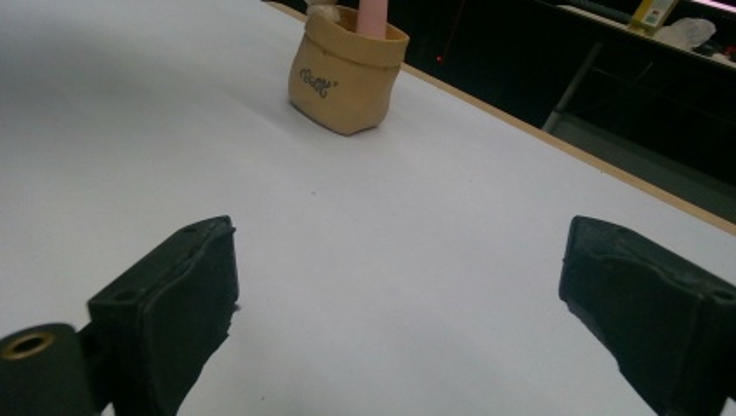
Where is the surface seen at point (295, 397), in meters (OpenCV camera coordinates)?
(-0.026, 0.069, 0.136)

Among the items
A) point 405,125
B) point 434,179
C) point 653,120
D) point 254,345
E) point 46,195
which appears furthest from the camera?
point 653,120

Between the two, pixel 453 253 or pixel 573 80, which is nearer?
pixel 453 253

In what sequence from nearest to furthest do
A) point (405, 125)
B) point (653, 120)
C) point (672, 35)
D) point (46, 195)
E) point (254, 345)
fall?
point (254, 345), point (46, 195), point (405, 125), point (672, 35), point (653, 120)

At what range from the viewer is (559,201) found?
12.02 inches

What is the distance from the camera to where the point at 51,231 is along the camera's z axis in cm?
16.3

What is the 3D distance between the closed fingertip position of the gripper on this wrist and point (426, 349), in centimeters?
7.9

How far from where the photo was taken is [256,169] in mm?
237

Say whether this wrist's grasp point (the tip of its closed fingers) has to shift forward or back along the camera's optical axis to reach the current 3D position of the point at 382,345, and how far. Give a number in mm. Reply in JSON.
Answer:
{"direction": "forward", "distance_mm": 49}

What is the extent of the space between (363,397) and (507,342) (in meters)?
0.078

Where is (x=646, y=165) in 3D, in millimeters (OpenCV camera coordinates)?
(1083, -164, 1452)

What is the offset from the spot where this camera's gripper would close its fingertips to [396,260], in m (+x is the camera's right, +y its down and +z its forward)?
(0.007, 0.022, 0.092)

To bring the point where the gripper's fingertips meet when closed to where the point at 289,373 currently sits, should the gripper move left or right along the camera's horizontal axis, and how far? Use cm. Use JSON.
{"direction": "left", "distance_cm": 3.8}

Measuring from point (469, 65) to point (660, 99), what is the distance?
758 mm

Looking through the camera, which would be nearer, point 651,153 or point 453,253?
point 453,253

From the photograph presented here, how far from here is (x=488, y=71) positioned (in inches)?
66.72

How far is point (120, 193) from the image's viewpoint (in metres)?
0.192

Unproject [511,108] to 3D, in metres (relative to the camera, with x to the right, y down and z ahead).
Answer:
(0.639, -0.442, 1.670)

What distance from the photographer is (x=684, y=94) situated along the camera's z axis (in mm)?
1340

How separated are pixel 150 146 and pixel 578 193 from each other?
1.092ft

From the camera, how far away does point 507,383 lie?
0.162 metres

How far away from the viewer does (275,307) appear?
16.3 centimetres

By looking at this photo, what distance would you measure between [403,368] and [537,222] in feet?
0.550

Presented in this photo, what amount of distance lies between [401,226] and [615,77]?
5.226 ft

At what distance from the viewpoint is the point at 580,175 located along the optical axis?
358 mm

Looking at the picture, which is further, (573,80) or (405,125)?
(573,80)

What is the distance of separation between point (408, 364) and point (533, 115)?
167.8cm
